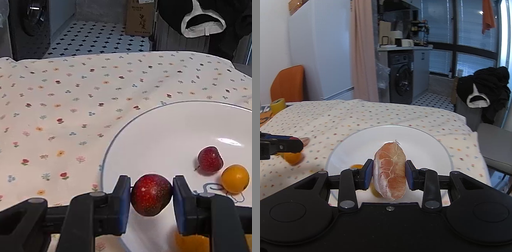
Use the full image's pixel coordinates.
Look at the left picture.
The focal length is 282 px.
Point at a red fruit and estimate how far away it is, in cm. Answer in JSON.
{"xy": [150, 194], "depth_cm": 12.8}
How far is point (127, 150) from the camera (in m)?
0.234
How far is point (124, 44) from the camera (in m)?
2.226
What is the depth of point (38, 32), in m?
1.744
